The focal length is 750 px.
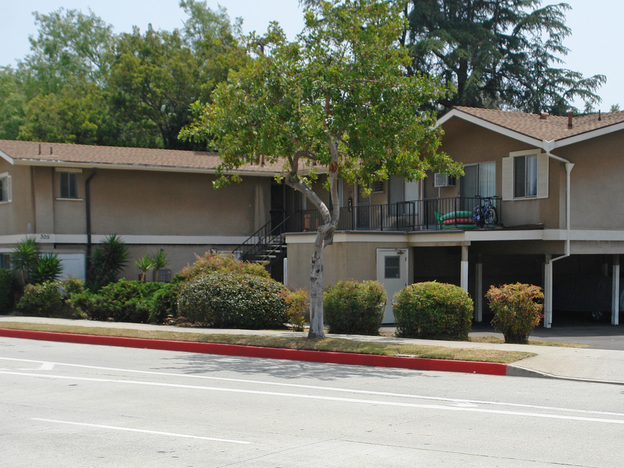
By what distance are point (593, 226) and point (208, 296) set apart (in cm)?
1101

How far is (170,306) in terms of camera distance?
71.3 feet

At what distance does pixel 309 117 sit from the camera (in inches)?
608

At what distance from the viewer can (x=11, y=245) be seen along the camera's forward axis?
88.7 feet

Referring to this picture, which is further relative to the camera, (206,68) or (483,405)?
(206,68)

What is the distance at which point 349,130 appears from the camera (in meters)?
15.4

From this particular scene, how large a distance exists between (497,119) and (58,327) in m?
13.6

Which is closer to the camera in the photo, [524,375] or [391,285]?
[524,375]

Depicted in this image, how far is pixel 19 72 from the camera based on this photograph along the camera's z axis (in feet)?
165

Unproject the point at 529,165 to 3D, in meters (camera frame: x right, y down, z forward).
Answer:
(6.34, -2.00, 21.52)

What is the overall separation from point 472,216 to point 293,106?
27.8 feet

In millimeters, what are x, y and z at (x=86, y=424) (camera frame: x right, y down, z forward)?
(-2556, 2167, 8834)

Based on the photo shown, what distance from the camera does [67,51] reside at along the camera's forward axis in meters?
53.9

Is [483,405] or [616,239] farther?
[616,239]

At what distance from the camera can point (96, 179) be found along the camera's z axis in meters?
26.9

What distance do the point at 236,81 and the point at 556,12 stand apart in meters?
26.1

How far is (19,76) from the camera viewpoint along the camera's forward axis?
49.9 m

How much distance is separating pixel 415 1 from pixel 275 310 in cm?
2326

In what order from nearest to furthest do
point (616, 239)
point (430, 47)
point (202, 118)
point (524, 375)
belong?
1. point (524, 375)
2. point (202, 118)
3. point (616, 239)
4. point (430, 47)

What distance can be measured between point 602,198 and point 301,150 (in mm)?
9891

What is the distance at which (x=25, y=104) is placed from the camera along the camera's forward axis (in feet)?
133

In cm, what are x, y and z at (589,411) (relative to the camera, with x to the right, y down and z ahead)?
(349, 224, 925)

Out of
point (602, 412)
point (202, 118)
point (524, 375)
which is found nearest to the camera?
point (602, 412)
